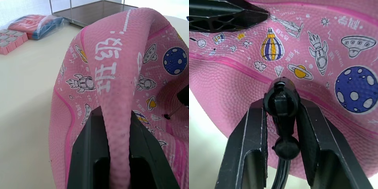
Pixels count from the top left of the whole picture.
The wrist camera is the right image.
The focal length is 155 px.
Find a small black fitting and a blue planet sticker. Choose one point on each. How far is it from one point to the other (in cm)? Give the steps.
Small black fitting: at (281, 102), depth ≈ 8.2 cm
Blue planet sticker: at (357, 88), depth ≈ 8.6 cm
Difference across the image ≈ 4.4 cm
Depth difference = 8.6 − 8.2 = 0.4 cm
Distance = √(difference across the image² + depth difference²) = √(4.4² + 0.4²) = 4.4 cm
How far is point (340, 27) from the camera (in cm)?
8.6
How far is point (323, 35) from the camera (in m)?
0.10
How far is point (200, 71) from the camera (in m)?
0.12
